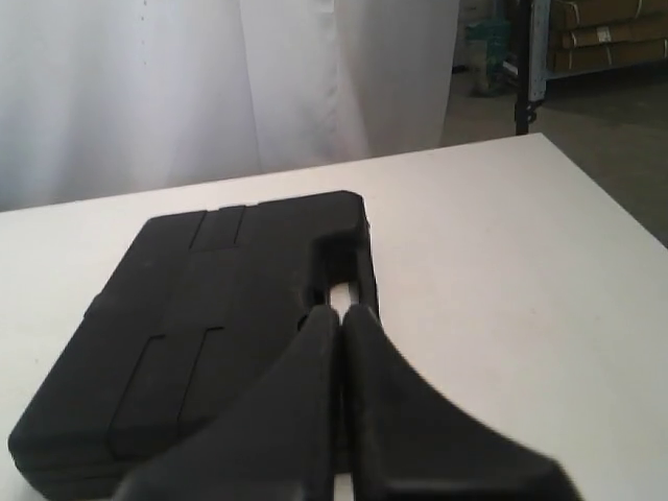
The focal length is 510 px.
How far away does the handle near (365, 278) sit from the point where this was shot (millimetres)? approximately 407 mm
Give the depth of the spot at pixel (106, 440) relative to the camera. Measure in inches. approximately 10.9 in
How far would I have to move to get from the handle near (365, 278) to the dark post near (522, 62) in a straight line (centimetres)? approximately 71.9 cm
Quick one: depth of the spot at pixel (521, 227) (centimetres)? approximately 49.6 cm
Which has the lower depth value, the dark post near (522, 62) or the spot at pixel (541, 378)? the spot at pixel (541, 378)
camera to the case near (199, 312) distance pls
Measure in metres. approximately 0.357 m
